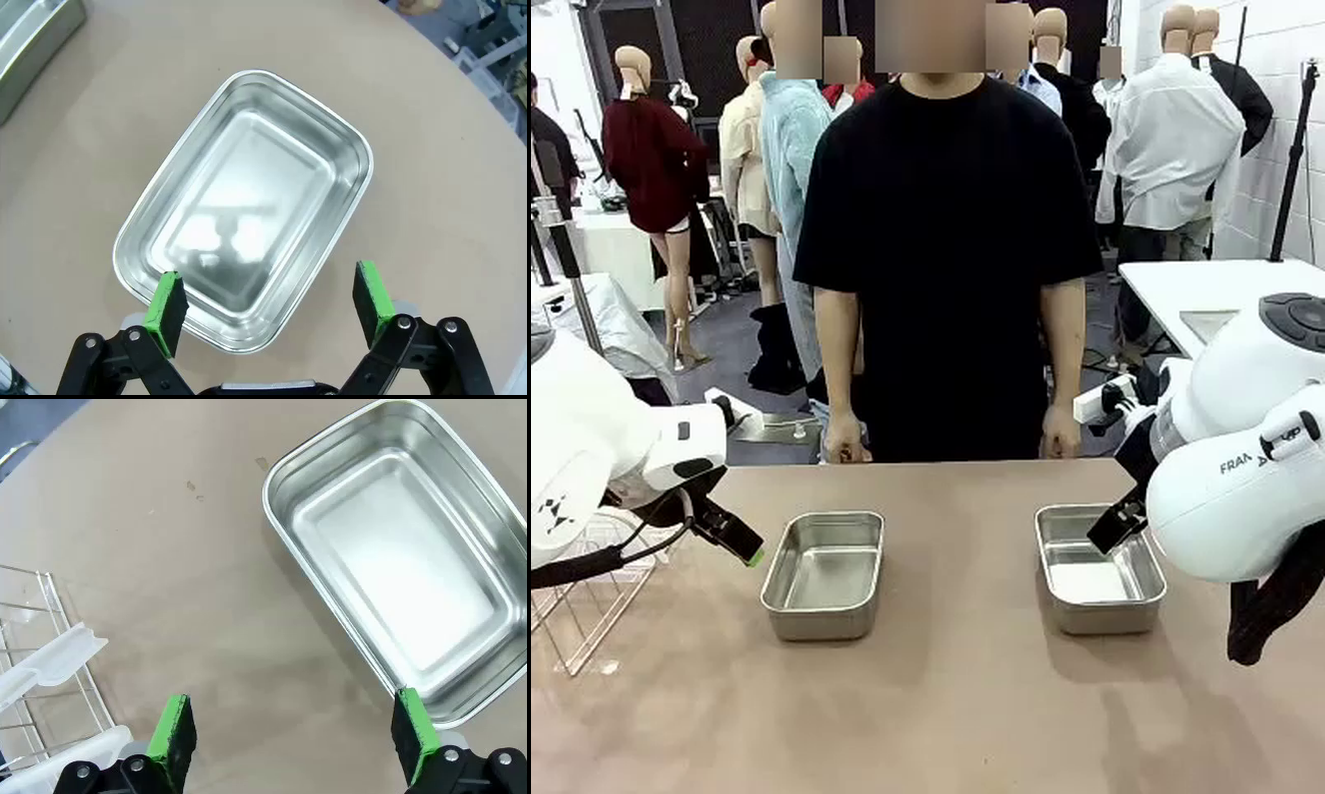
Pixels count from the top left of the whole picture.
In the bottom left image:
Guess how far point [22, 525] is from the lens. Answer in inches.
Roughly 12.3 inches.
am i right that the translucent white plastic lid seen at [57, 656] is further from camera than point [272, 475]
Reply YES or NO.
NO.
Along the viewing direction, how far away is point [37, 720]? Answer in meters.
Roughly 0.282 meters.
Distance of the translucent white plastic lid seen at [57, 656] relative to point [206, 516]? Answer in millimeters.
Roughly 153 millimeters.
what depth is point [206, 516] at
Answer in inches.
Roughly 10.7 inches.
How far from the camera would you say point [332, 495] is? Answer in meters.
Roughly 0.255 meters.
